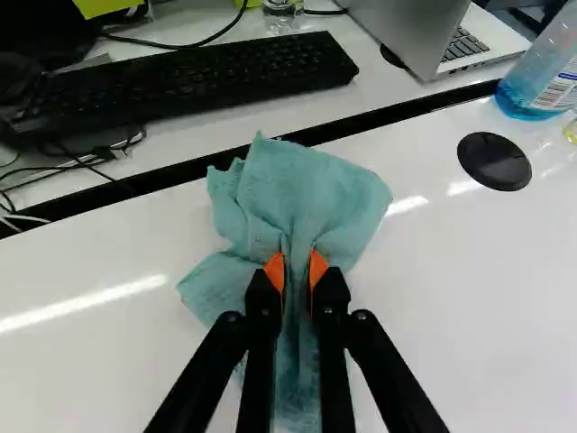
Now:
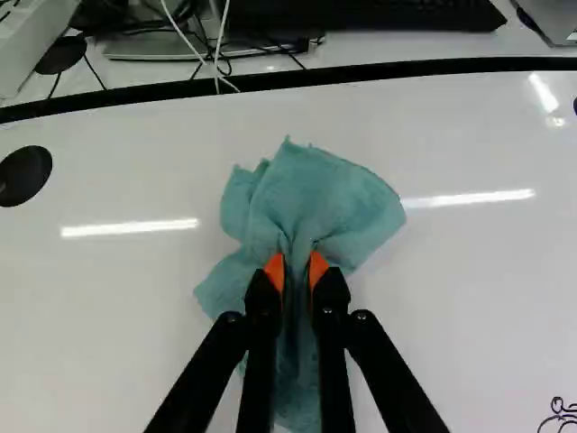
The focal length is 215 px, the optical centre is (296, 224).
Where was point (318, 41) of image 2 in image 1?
[128, 143]
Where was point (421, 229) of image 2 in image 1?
hidden
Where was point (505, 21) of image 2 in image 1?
[357, 70]
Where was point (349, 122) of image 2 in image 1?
[168, 247]
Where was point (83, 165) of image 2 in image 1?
out of view
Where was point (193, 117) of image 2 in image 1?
out of view
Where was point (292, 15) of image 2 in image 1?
[85, 120]
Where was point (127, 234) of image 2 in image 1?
out of view
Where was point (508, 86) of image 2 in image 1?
[372, 150]
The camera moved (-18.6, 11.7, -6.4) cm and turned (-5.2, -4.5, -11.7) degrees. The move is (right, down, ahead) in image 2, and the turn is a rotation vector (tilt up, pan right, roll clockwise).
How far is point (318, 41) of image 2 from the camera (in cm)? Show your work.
In image 1: (128, 143)
Lens distortion: small
Corrected for the turn = (128, 143) rotated by (5.2, 4.5, 11.7) degrees = (168, 94)
Parallax in x = 168 - 318 = -150 px
Pixels from centre = 168 - 296 = -128 px
Depth = (focal length × move right - pixels from centre × move ahead) / parallax = (215 × (-18.6) - (-128) × (-6.4)) / (-150) = (-3999 - 819.2) / (-150) = -4818.2 / (-150) = 32.1 cm
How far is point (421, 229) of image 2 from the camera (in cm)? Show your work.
In image 1: hidden, so can't triangulate
Depth ≈ 24.8 cm
